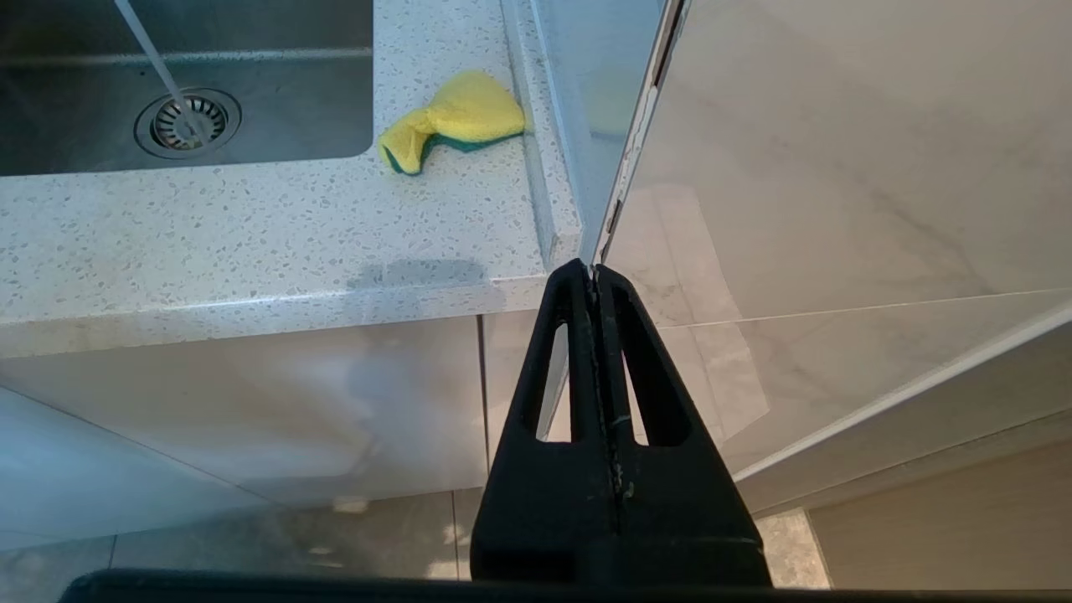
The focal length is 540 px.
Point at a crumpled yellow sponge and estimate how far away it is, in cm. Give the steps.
Pixel: (456, 117)
Endpoints: (377, 146), (512, 95)
Size in the image = sqrt((512 - 377)**2 + (146 - 95)**2) = 144 px
Actual size ~ 10.4 cm
Distance = focal length * actual size / size in the image = 540 * 10.4 / 144 = 39.0 cm
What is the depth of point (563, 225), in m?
0.318
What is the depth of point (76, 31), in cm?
61.9
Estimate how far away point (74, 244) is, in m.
0.326
